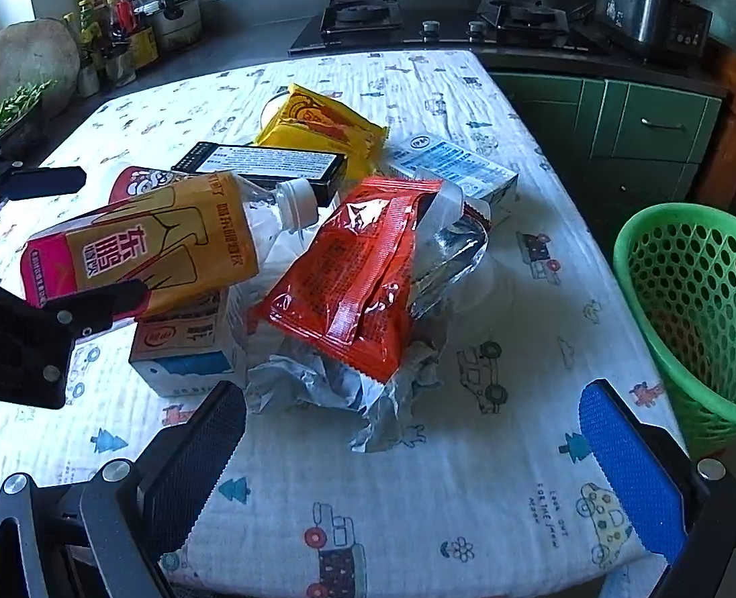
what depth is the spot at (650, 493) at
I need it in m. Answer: 0.064 meters
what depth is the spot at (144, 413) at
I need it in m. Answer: 0.232 meters
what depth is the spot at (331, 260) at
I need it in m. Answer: 0.218 meters
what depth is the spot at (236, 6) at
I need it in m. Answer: 1.011 meters
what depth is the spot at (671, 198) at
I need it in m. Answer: 0.931 meters
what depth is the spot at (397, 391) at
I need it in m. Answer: 0.174 meters
